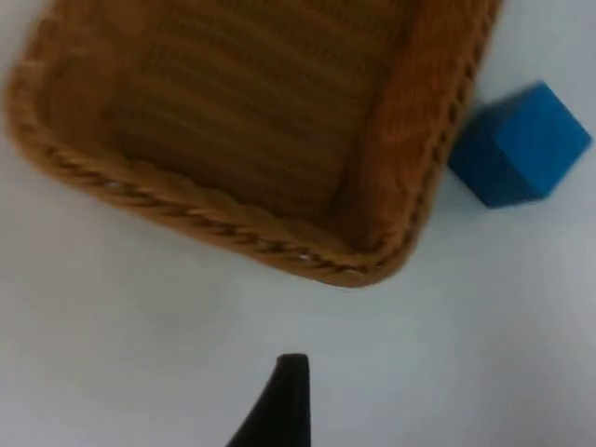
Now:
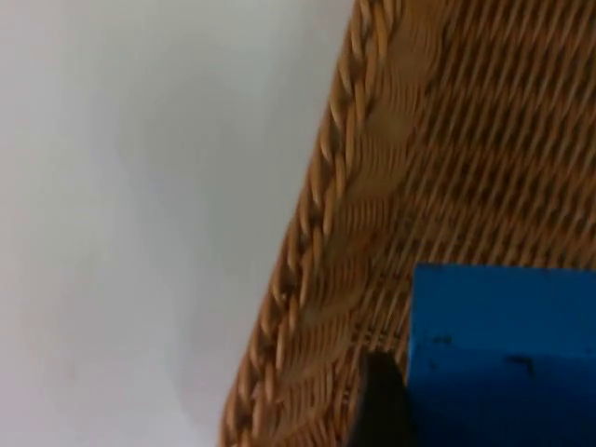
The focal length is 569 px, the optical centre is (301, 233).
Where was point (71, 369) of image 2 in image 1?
out of view
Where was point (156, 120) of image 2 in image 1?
out of view
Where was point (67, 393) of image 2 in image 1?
out of view
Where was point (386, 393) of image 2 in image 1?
on the gripper
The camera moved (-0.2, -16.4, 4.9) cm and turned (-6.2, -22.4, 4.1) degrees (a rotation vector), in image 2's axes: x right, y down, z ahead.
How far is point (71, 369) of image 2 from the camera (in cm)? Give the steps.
In image 1: out of view, so can't triangulate
Depth ≈ 26.4 cm
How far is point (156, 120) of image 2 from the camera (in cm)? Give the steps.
In image 1: out of view, so can't triangulate
Depth ≈ 26.4 cm
